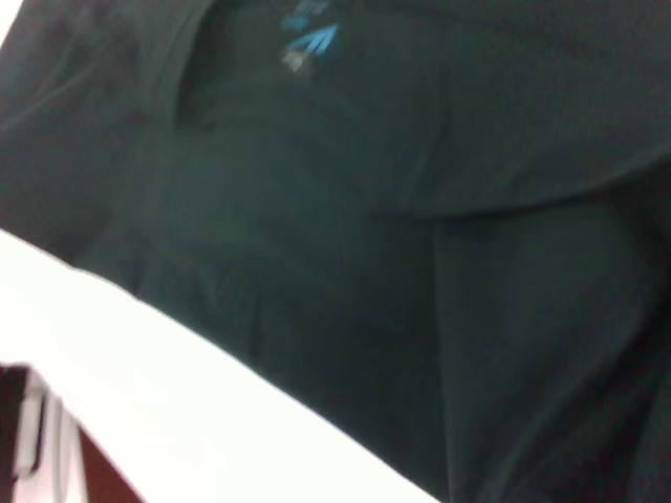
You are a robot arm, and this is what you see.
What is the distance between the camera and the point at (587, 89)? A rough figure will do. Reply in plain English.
Along the camera's viewing axis, the point at (587, 89) is 10 in out.
